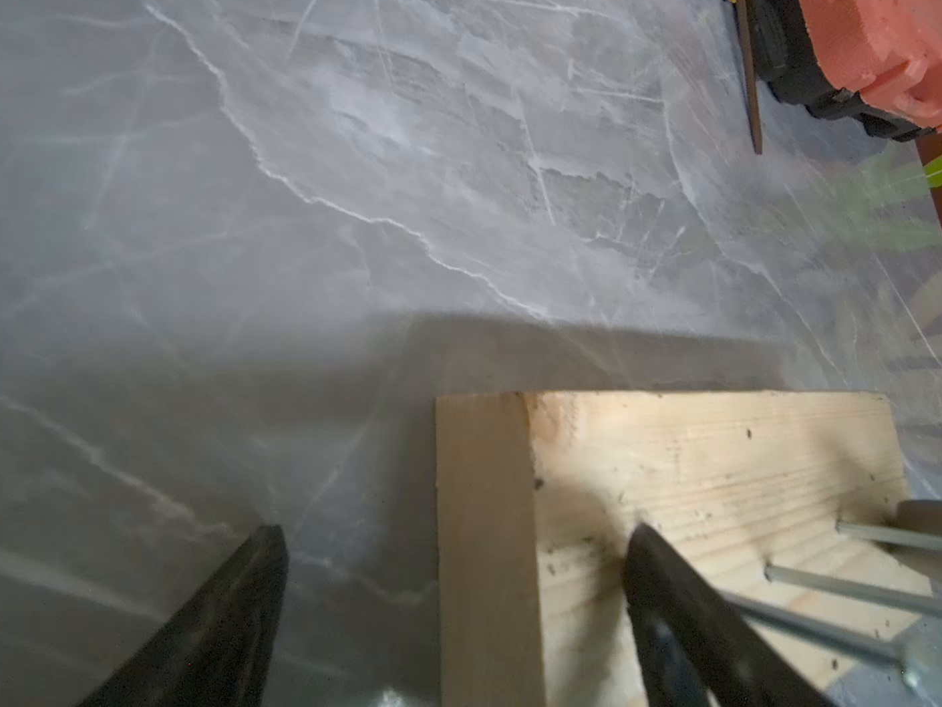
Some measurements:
From the end effector fingertips to the pale wooden block near x=743, y=471 it is 8.9 cm.
To be aimed dead at the orange tool case near x=859, y=51, I should move in my camera view up.
In the gripper's forward direction, the gap from the tips to the orange tool case near x=859, y=51 measures 22.9 cm.
The orange tool case near x=859, y=51 is positioned to the gripper's right.
